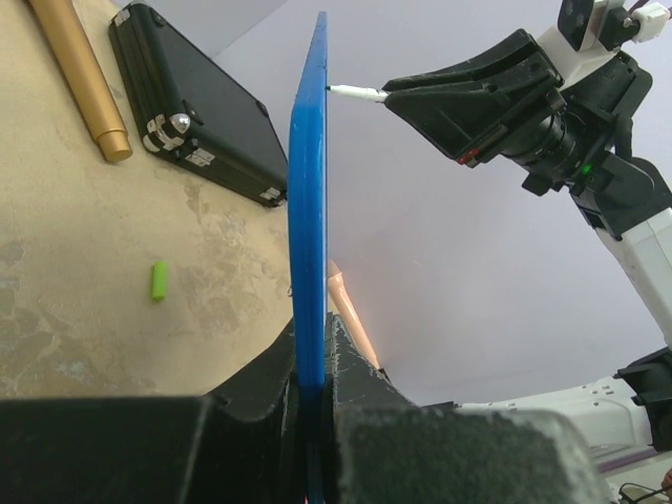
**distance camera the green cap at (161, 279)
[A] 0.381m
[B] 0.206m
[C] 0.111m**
[A] 0.381m

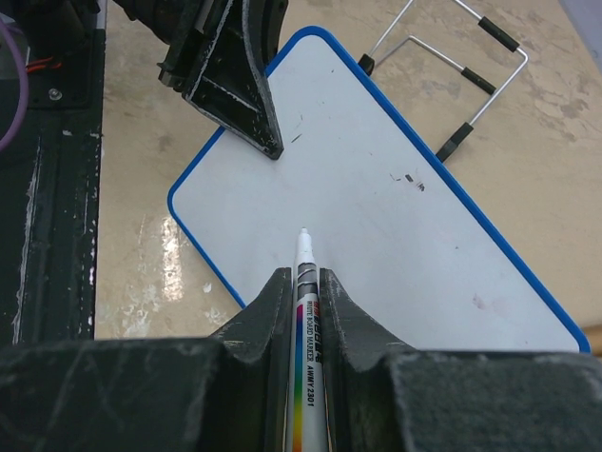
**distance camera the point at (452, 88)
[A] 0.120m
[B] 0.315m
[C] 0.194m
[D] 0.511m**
[D] 0.511m

